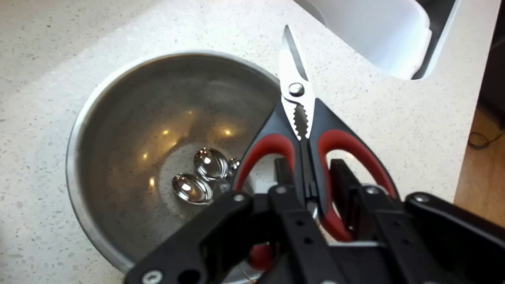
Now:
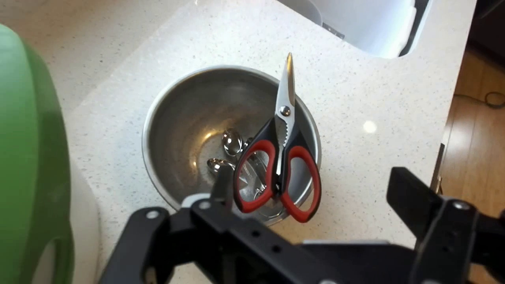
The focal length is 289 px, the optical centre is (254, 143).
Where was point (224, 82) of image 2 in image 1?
[209, 73]
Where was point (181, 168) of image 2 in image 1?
[132, 183]
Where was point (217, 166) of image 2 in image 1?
[185, 187]
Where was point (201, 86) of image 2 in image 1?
[177, 75]
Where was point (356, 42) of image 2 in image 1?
[365, 59]
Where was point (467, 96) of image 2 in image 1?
hidden
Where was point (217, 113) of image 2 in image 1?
[194, 114]
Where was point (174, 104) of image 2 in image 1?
[134, 92]
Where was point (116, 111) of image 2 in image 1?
[56, 93]
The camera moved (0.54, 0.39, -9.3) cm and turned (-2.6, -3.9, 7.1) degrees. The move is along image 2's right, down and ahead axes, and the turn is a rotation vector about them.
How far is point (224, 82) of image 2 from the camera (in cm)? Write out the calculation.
In image 1: (209, 73)
Lens distortion: small
Corrected for the turn = (209, 73) rotated by (2.6, 3.9, -7.1) degrees = (219, 65)
Disparity in y = 65 − 82 = -17 px
Pixels from centre = 65 − 143 = -78 px
Depth = (focal length × move down − pixels from centre × move ahead) / disparity = (289 × 0.39 − (-78) × (-9.3)) / (-17) = (112.71 − 725.4) / (-17) = -612.69 / (-17) = 36.0 cm
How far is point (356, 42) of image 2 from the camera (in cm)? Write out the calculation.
In image 1: (365, 59)
Lens distortion: small
Corrected for the turn = (365, 59) rotated by (2.6, 3.9, -7.1) degrees = (377, 27)
Disparity in x = 377 − 356 = 21 px
Pixels from centre = 377 − 254 = 123 px
Depth = (focal length × move right − pixels from centre × move ahead) / disparity = (289 × 0.54 − 123 × (-9.3)) / 21 = (156.06 − (-1143.9)) / 21 = 1299.96 / 21 = 61.9 cm
